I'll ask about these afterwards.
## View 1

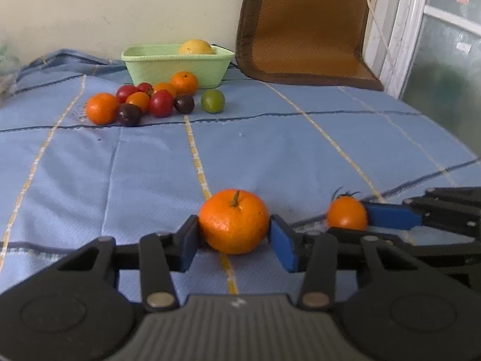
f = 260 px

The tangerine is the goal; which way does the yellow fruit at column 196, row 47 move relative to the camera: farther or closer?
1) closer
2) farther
1
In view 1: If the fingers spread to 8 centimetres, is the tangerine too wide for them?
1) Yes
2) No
2
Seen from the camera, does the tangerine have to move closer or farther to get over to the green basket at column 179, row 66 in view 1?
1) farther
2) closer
1
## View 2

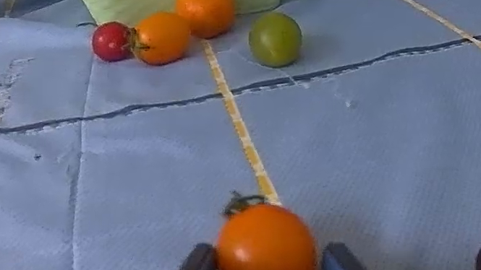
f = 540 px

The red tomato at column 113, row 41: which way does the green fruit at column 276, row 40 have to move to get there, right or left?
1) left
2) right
1
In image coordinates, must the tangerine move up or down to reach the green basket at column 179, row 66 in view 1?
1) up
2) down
1
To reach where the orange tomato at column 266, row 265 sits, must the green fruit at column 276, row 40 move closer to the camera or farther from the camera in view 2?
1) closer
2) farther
1
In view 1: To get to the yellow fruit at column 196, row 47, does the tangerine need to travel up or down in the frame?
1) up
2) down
1
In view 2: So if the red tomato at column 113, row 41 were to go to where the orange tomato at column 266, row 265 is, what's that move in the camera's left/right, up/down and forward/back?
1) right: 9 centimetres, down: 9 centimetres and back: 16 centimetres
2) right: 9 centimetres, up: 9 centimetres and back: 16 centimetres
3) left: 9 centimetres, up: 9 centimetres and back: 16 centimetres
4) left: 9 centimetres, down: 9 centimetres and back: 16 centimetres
1
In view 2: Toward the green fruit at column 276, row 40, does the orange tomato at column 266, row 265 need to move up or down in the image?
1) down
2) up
2
